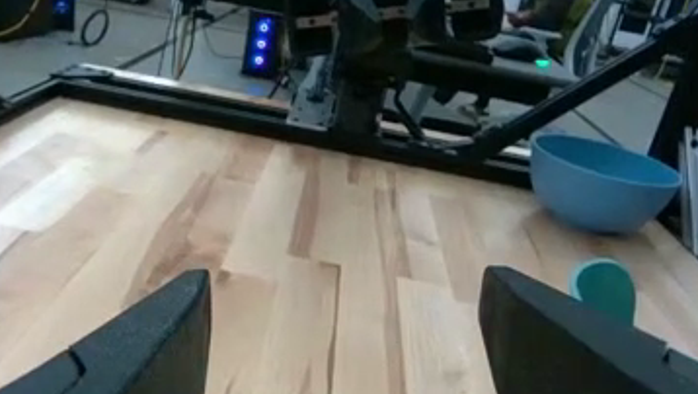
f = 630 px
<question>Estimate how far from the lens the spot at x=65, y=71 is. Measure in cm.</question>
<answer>~76.8 cm</answer>
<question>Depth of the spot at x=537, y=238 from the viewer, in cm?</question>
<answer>~62.9 cm</answer>
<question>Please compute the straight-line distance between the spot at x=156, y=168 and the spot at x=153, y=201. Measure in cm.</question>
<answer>~7.4 cm</answer>
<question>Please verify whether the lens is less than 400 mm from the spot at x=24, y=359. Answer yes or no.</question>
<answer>yes</answer>
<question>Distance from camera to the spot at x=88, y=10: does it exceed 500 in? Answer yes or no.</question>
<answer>no</answer>
